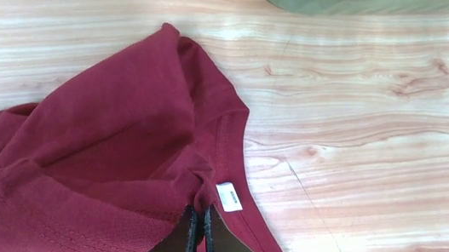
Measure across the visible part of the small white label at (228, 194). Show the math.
Actual span ≈ 2.7 cm
Endpoints: (224, 183), (234, 211)
Apparent span = √((234 - 224)² + (211 - 183)²) = 30 px
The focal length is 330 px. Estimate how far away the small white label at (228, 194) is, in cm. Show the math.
Distance from the camera = focal length · actual span / apparent span = 330 · 2.7 / 30 = 29.7 cm
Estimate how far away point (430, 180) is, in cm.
31.9
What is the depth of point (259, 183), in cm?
30.3
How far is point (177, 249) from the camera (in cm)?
9.4
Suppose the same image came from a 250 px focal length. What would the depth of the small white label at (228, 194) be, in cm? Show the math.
Distance from the camera = focal length · actual span / apparent span = 250 · 2.7 / 30 = 22.5 cm
